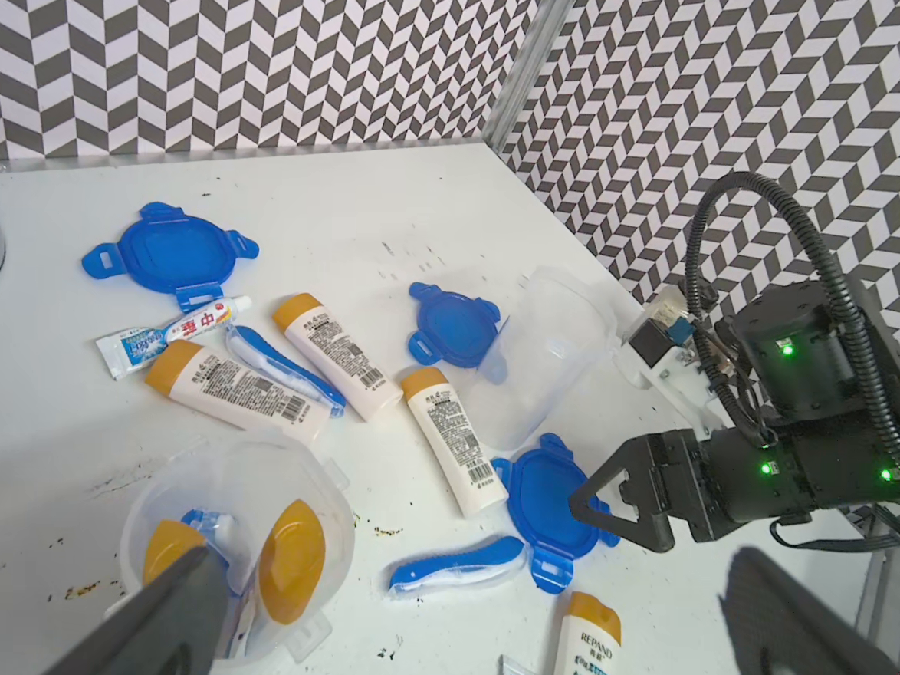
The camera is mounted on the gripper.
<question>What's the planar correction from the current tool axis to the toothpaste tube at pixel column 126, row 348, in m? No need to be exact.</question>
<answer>left by 0.23 metres, down by 0.12 metres</answer>
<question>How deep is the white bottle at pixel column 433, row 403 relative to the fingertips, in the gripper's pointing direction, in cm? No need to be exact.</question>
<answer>about 27 centimetres</answer>
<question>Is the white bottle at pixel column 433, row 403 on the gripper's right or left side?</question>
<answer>left</answer>
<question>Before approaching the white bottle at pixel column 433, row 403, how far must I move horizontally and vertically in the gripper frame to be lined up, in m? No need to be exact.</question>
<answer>left by 0.01 metres, down by 0.19 metres</answer>
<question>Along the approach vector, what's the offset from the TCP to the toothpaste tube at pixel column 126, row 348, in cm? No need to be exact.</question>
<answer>about 24 centimetres</answer>
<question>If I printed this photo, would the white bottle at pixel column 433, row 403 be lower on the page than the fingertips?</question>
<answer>no</answer>
